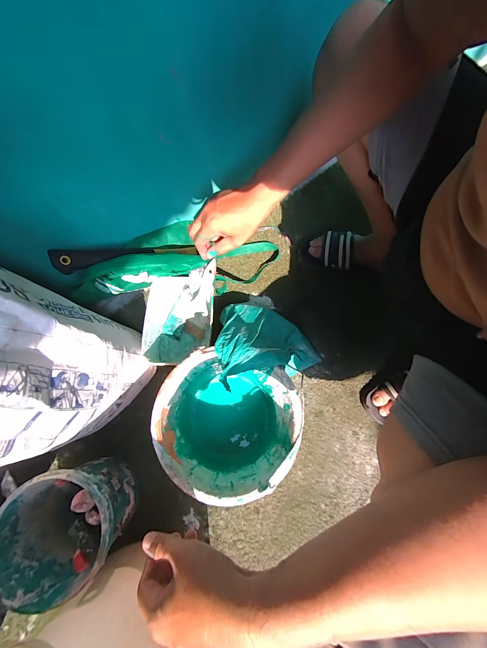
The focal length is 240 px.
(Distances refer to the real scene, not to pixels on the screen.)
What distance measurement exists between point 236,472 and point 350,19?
72.2cm

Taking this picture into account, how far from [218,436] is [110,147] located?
1.847 ft

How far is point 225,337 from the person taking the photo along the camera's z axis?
1.479 feet

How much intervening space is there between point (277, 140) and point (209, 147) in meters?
0.20

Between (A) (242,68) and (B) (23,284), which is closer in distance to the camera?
(B) (23,284)

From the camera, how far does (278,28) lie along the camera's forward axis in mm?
443

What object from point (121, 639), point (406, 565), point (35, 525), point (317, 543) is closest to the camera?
point (406, 565)

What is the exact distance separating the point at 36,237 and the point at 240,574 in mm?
531

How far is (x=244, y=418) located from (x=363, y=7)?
0.69 metres

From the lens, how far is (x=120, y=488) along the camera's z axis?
1.415ft

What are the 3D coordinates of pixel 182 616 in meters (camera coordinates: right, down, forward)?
(-0.047, 0.226, 0.188)

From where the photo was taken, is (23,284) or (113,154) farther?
(113,154)

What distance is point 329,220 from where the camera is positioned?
2.378ft

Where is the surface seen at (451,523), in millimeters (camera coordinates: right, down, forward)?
(150, 144, 176)

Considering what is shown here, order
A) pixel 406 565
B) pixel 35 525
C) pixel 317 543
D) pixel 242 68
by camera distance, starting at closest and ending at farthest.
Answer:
pixel 406 565, pixel 317 543, pixel 35 525, pixel 242 68

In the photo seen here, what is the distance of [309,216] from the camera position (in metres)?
0.73

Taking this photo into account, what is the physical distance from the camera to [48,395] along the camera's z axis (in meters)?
0.31

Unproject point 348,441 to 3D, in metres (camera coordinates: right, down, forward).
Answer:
(0.235, 0.264, 0.544)

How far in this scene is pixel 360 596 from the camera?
0.17 metres

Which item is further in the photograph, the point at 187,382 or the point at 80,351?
the point at 187,382

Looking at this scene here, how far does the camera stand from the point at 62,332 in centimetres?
33.4

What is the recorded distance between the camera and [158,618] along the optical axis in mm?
198

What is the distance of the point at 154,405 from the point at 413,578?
0.36 meters
